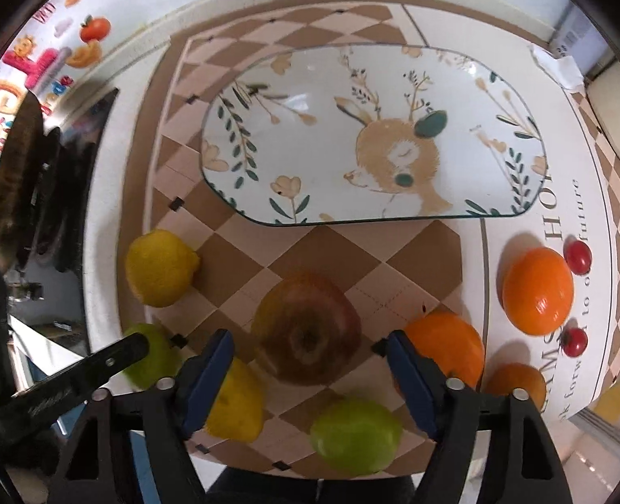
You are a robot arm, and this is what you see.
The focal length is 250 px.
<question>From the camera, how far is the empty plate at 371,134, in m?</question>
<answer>Its depth is about 0.167 metres.</answer>
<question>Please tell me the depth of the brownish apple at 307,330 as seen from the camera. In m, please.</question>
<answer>Maybe 0.117 metres.</answer>
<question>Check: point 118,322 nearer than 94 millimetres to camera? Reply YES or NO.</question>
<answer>NO</answer>
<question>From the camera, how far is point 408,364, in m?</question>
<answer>That's 0.078 metres.</answer>
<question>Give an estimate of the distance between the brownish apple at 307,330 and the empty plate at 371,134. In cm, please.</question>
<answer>14.2 centimetres</answer>
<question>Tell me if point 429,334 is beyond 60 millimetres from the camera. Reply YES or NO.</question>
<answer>YES</answer>
